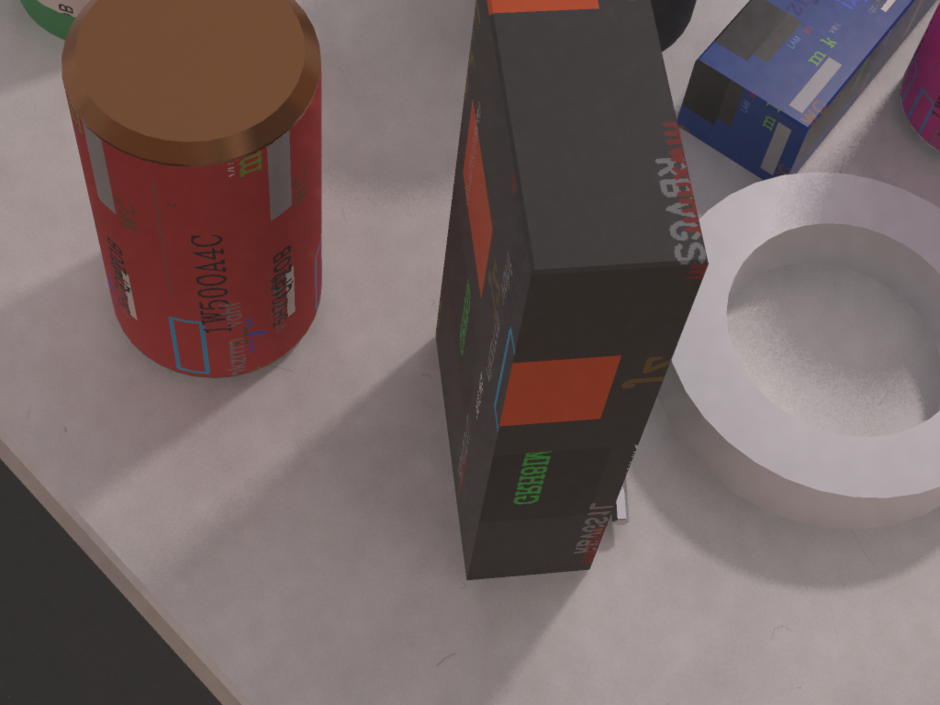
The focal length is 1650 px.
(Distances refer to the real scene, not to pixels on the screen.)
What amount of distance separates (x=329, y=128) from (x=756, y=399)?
0.572ft

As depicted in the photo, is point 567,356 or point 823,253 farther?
point 823,253

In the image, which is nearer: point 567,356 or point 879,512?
point 567,356

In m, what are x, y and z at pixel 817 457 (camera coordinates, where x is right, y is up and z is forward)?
(0.103, -0.031, 0.488)

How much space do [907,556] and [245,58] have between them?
248 millimetres

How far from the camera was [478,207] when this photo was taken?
1.326 ft

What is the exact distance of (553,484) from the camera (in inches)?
16.93

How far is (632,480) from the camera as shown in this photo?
50.7 cm

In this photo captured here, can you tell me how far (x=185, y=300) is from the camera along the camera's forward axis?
1.531 feet

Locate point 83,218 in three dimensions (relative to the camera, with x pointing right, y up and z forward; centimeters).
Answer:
(-12.6, 4.3, 53.6)

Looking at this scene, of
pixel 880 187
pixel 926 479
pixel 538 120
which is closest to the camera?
pixel 538 120

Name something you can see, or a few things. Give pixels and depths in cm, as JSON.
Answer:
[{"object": "can", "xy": [202, 173], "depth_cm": 41.2}]

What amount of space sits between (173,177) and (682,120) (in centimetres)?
21.7

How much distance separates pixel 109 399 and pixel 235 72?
0.437 ft

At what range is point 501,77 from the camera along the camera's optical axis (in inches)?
14.05

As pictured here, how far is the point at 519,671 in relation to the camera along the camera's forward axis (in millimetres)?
475

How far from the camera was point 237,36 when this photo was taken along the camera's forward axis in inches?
16.66

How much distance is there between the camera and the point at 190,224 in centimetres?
43.2
